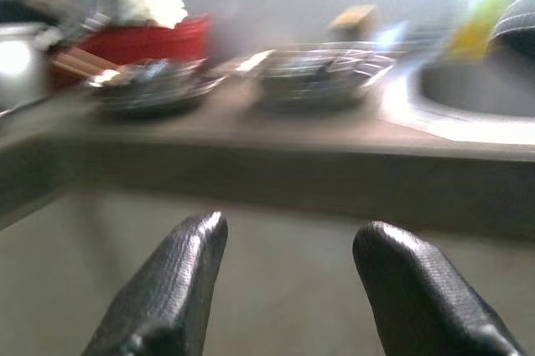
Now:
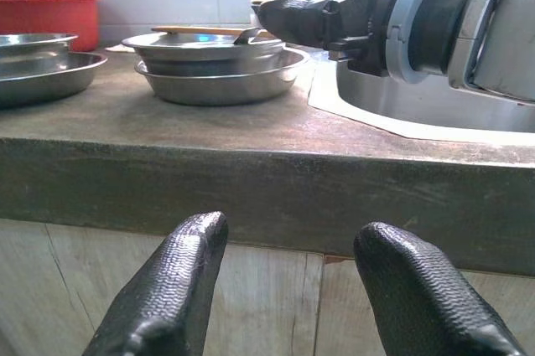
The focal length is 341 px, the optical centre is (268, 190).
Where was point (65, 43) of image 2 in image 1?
[192, 70]
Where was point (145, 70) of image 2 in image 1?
[251, 88]
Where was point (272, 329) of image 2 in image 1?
[345, 296]
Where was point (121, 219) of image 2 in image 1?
[234, 198]
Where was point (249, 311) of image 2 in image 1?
[326, 278]
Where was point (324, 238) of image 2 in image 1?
[387, 215]
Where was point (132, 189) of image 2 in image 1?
[244, 176]
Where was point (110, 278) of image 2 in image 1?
hidden
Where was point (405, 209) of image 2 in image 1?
[453, 193]
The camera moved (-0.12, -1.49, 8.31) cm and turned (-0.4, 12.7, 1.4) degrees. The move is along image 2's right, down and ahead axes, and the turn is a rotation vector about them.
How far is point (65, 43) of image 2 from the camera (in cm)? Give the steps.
In image 1: (192, 70)
Lens distortion: small
With the camera's turn undone = (192, 70) rotated by (0.4, -12.7, -1.4) degrees = (103, 61)
Shift in x = 103 - 65 = 38 px
Pixels from centre = 103 - 268 = -165 px
Depth = (focal length * move right - pixels from centre * move ahead) / shift = (341 * (-0.12) - (-165) * 8.31) / 38 = (-40.92 - (-1371.15)) / 38 = 1330.23 / 38 = 35.0 cm
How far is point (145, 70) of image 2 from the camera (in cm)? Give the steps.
In image 1: (251, 88)
Lens distortion: small
With the camera's turn undone = (251, 88) rotated by (0.4, -12.7, -1.4) degrees = (170, 83)
Shift in x = 170 - 145 = 25 px
Pixels from centre = 170 - 268 = -98 px
Depth = (focal length * move right - pixels from centre * move ahead) / shift = (341 * (-0.12) - (-98) * 8.31) / 25 = (-40.92 - (-814.38)) / 25 = 773.46 / 25 = 30.9 cm
